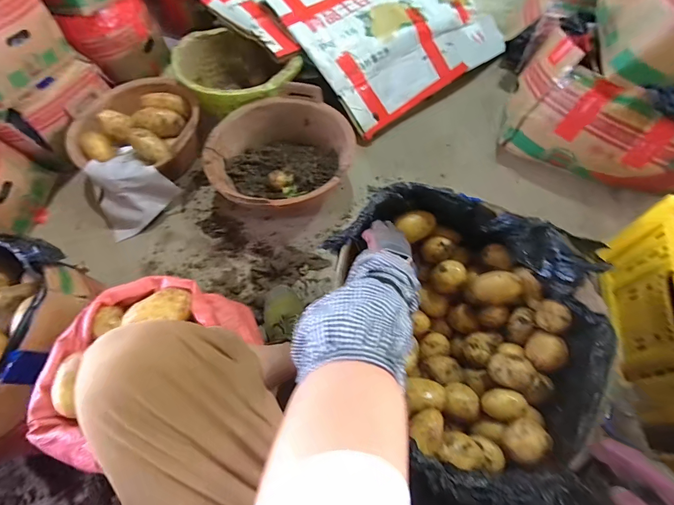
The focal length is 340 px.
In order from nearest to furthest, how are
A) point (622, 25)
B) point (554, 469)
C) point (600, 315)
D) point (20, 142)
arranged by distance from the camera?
point (554, 469) < point (600, 315) < point (622, 25) < point (20, 142)

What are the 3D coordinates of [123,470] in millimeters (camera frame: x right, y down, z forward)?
(-177, 180, 280)

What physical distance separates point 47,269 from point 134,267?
304 mm

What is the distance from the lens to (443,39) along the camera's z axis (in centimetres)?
115.8

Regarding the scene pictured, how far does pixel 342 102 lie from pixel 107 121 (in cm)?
67.6

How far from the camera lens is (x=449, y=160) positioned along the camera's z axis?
97.4 centimetres

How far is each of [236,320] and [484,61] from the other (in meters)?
1.120

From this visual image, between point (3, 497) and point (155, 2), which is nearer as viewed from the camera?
point (3, 497)

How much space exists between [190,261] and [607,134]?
1.074 metres

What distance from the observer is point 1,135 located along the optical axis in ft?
2.942

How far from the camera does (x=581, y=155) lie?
3.045ft

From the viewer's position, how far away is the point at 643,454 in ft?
1.136

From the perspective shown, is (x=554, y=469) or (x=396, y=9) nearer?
(x=554, y=469)

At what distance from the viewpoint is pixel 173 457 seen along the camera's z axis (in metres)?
0.279

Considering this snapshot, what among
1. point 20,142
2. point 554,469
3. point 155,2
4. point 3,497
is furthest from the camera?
point 155,2

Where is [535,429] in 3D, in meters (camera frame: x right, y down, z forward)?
(0.293, 0.261, 0.497)

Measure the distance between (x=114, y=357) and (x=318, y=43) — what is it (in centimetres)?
103.4

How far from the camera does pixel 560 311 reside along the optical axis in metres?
0.576

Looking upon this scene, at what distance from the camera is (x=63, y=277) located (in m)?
0.604

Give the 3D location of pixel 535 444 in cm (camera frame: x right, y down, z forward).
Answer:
(28.4, 27.4, 48.3)

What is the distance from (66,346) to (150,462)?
0.379 meters

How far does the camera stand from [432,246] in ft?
2.130

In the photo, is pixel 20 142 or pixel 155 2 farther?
pixel 155 2
